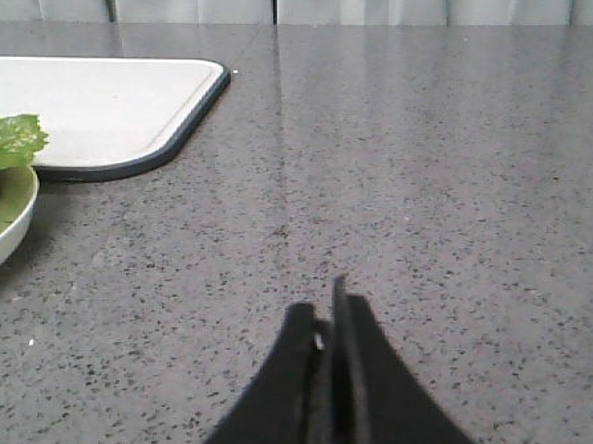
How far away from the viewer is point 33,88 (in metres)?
0.527

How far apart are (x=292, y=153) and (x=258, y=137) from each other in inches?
1.44

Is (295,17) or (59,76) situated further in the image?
(295,17)

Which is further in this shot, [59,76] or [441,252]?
[59,76]

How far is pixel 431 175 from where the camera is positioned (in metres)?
0.383

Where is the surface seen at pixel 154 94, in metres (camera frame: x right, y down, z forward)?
(-0.110, -0.099, 0.507)

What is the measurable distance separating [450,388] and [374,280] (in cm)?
6.9

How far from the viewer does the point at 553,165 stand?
15.44 inches

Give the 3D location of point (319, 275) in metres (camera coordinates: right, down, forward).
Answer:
(0.010, 0.024, 0.295)

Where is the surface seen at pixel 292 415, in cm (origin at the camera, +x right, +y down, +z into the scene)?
(0.0, 2.3, 7.9)

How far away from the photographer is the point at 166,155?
40.6 centimetres

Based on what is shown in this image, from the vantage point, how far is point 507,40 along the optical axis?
2.183ft

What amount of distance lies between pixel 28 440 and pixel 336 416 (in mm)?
157

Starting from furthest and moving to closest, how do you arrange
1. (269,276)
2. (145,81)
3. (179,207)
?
(145,81)
(179,207)
(269,276)

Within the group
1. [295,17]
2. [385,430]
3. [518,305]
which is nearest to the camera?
[385,430]

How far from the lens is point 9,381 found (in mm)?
243

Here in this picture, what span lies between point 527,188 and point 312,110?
0.183 meters

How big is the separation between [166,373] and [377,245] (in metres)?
0.120

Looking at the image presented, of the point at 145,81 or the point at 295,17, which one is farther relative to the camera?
the point at 295,17

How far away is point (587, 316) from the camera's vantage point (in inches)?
10.44

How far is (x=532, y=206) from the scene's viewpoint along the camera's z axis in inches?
13.67

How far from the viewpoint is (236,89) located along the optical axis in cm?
53.9

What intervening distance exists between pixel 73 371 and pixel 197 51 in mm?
465
